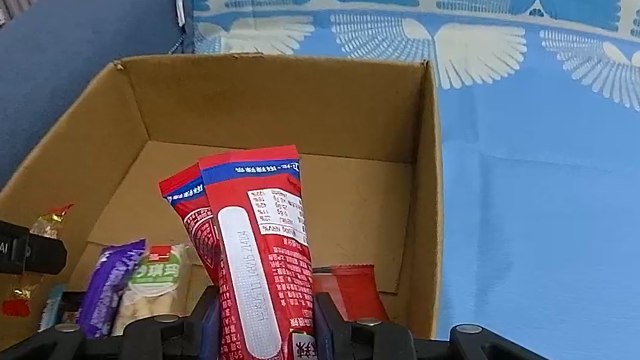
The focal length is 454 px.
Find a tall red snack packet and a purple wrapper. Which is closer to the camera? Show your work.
Tall red snack packet: at (258, 267), depth: about 13.6 cm
Purple wrapper: at (110, 291), depth: about 29.0 cm
Depths: 13.6 < 29.0
Answer: tall red snack packet
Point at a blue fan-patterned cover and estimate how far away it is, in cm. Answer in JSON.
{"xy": [605, 212], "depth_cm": 33.4}
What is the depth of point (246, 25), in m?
0.64
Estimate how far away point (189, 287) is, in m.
0.33
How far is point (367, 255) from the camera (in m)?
0.33
